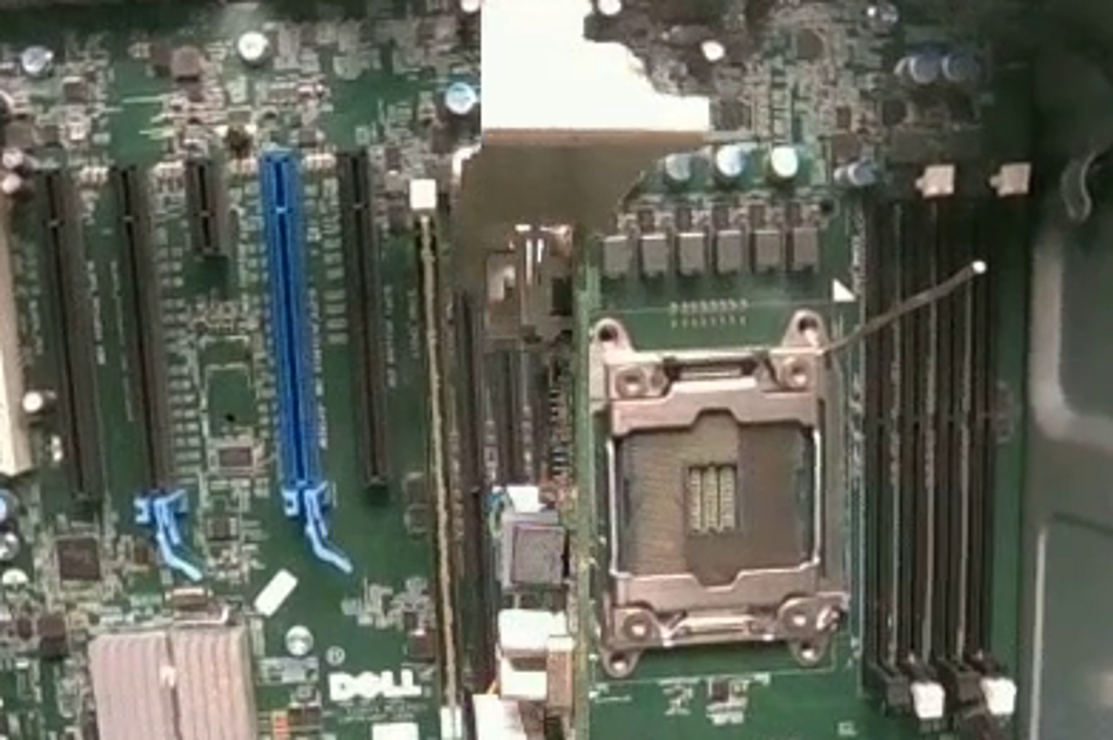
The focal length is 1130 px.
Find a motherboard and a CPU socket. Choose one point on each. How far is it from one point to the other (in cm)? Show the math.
Motherboard: pixel (277, 496), depth ≈ 32.0 cm
CPU socket: pixel (721, 468), depth ≈ 31.9 cm
Gap across the image ≈ 12.7 cm
Depth gap = 32.0 - 31.9 = 0.1 cm
Straight-line distance = sqrt(gap across the image^2 + depth gap^2) = sqrt(12.7^2 + 0.1^2) = 12.7 cm
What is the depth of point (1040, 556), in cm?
31.8
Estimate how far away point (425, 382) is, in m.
0.314
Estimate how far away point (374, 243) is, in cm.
30.7
